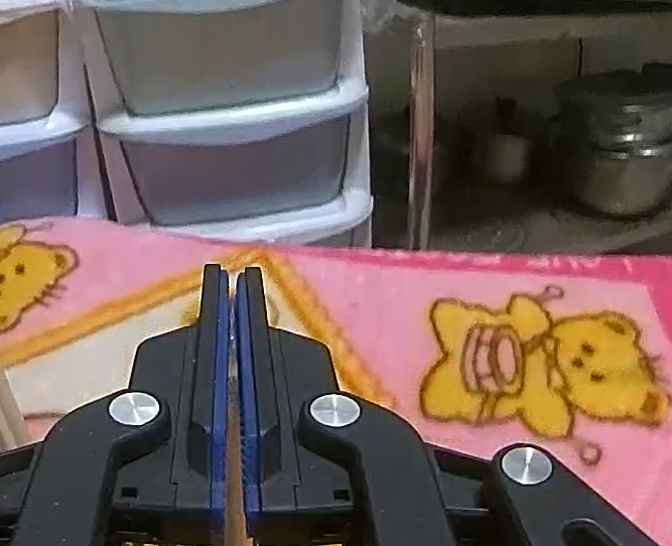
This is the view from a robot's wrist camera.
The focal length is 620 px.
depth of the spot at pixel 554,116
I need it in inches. 45.1 inches
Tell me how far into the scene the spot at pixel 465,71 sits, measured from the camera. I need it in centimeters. 114.0 centimeters
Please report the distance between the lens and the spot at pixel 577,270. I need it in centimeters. 62.0 centimeters
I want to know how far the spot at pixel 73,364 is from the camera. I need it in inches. 20.1 inches
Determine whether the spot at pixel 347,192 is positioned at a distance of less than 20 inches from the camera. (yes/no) no
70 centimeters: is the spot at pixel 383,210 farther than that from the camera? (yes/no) yes
